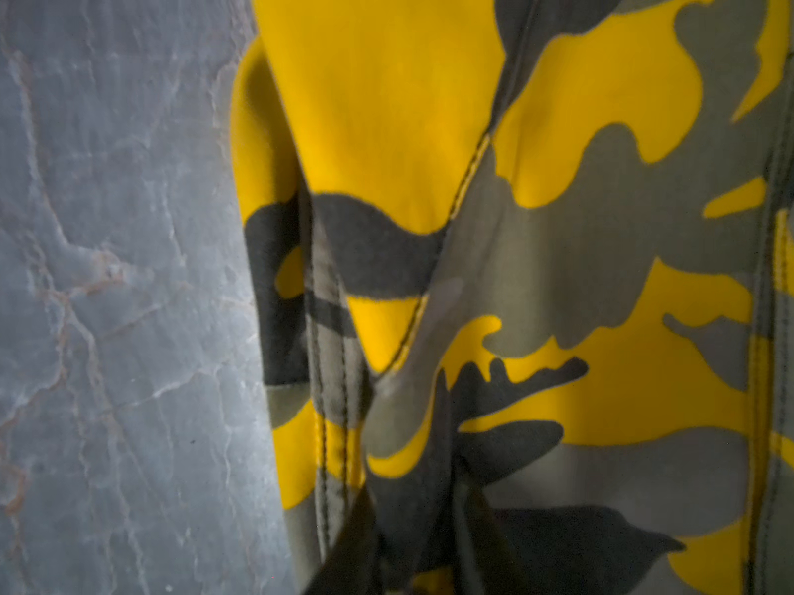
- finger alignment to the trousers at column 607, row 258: 56 millimeters to the right; 51 millimeters up.
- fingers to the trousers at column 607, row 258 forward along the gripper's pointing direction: 27 millimeters.
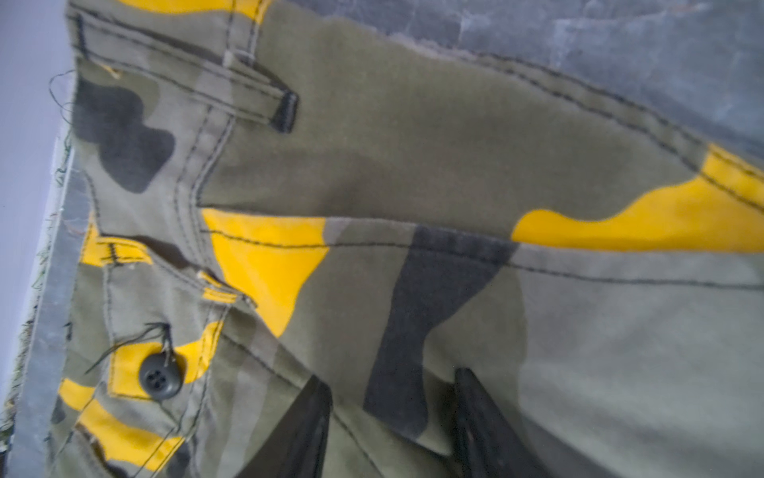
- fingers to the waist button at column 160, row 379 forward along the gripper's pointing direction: 18 millimeters.
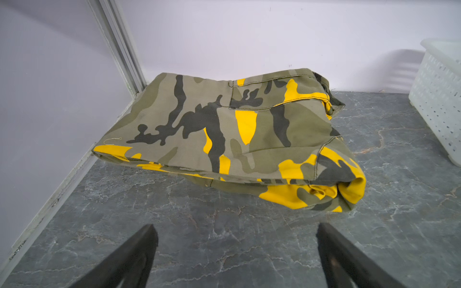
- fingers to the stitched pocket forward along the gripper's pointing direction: 227 millimeters.
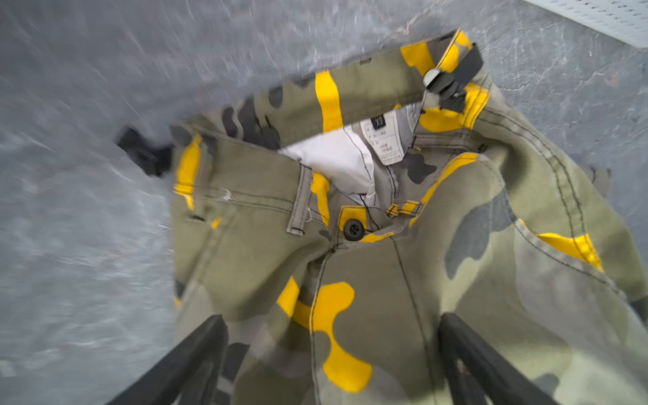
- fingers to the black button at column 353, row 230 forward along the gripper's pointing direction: 101 millimeters.
